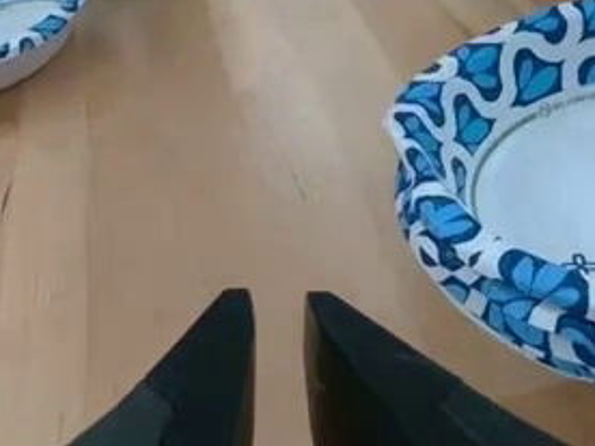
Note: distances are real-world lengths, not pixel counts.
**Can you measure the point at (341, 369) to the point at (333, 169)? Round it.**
The segment joining the point at (341, 369) and the point at (333, 169) has a length of 27 centimeters.

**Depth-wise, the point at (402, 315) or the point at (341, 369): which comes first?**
Of the point at (402, 315) and the point at (341, 369), the camera is closer to the point at (341, 369).

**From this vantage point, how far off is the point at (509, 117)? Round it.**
The distance between the lens and the point at (509, 117) is 30 centimeters.

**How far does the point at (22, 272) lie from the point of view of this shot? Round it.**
The point at (22, 272) sits 34 centimeters from the camera.

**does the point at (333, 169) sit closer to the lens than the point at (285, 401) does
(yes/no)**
No.

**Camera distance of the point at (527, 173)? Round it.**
Seen from the camera, the point at (527, 173) lies at a depth of 30 centimeters.

